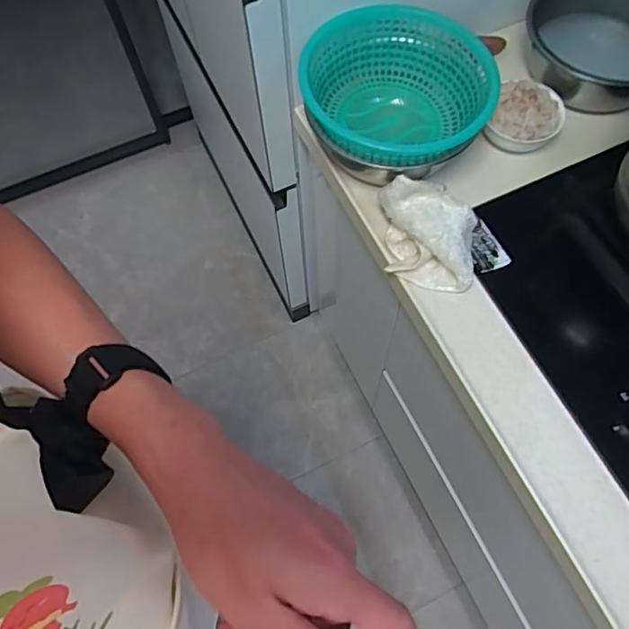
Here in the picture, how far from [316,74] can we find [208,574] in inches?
27.86

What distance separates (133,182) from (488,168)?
4.484 ft

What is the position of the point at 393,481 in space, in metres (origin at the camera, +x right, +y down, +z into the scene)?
(0.209, 0.443, 1.435)

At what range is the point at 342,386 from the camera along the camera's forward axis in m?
1.52

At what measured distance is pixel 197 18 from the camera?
112.6 cm

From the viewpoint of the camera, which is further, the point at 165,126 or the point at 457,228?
the point at 165,126

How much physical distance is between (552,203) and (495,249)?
110 mm

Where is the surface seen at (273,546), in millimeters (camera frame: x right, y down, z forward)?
(-19, 110, 254)

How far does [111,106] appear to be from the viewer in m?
1.93

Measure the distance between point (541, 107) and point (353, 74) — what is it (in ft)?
0.92

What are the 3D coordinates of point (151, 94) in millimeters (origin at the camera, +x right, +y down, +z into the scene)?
(-577, -778, 1911)

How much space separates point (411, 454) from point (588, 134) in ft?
2.93

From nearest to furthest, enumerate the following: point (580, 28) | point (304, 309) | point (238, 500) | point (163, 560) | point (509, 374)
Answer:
1. point (238, 500)
2. point (163, 560)
3. point (509, 374)
4. point (580, 28)
5. point (304, 309)

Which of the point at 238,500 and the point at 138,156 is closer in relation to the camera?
the point at 238,500

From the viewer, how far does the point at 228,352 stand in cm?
158.4

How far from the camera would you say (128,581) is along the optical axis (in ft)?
1.01

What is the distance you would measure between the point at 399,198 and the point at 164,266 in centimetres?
118.1

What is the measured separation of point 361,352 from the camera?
60.72 inches

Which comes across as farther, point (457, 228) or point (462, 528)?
point (462, 528)

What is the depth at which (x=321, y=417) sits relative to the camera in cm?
150.6

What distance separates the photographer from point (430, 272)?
725mm

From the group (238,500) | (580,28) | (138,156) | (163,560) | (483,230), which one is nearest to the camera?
(238,500)

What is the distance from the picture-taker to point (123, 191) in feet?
6.00
